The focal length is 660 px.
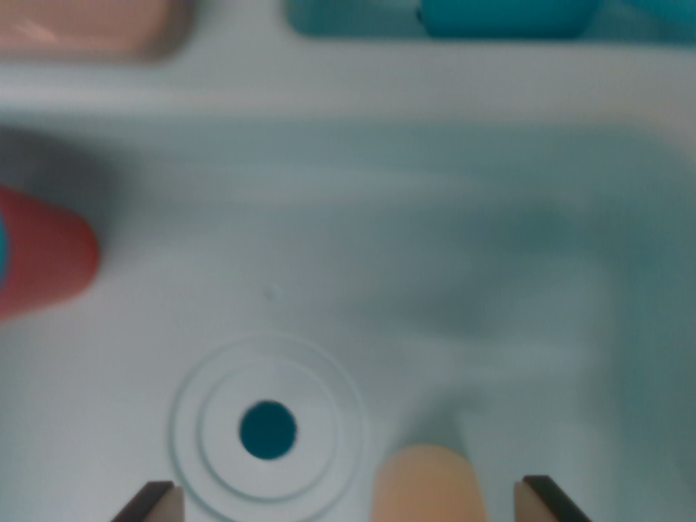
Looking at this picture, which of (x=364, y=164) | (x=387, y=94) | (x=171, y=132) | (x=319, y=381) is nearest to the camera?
(x=387, y=94)

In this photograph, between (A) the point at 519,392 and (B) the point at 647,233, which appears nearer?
(B) the point at 647,233

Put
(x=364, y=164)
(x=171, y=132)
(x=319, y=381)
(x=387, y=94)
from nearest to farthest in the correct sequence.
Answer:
1. (x=387, y=94)
2. (x=171, y=132)
3. (x=364, y=164)
4. (x=319, y=381)

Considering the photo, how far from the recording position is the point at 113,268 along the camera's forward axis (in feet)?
0.67

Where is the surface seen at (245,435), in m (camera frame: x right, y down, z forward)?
(-0.033, 0.052, 0.205)

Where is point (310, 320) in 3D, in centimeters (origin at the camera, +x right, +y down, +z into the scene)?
(-1.3, 1.6, 20.3)

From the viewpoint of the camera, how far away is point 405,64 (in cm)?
13.8

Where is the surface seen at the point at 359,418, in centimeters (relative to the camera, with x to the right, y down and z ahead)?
(0.2, 4.6, 20.3)

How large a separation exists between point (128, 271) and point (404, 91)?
0.11 metres

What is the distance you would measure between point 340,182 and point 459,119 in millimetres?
65

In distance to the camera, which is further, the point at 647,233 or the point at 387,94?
the point at 647,233

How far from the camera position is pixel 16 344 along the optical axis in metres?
0.21

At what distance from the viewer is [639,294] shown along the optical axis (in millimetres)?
174

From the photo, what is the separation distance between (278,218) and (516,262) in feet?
0.24

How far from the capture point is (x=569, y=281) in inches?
7.80

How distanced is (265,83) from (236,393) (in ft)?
0.34

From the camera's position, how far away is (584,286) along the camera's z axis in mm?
197

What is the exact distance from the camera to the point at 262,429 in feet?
0.67

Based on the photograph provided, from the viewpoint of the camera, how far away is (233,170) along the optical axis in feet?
0.65

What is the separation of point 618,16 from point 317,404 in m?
0.13

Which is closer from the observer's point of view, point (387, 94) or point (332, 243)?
point (387, 94)

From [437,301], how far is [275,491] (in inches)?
3.01

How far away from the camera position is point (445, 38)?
157 millimetres
